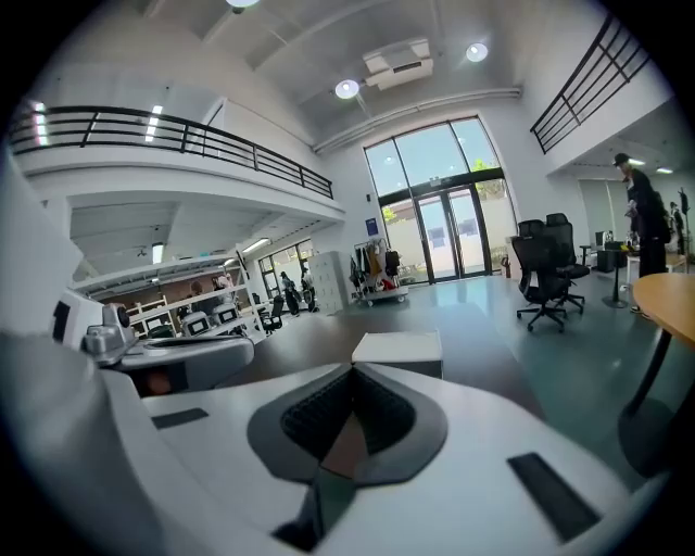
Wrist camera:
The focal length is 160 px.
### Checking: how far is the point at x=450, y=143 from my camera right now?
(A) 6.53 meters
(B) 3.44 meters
B

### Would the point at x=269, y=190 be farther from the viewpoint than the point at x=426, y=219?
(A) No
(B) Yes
A

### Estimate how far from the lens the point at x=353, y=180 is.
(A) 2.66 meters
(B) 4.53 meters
B

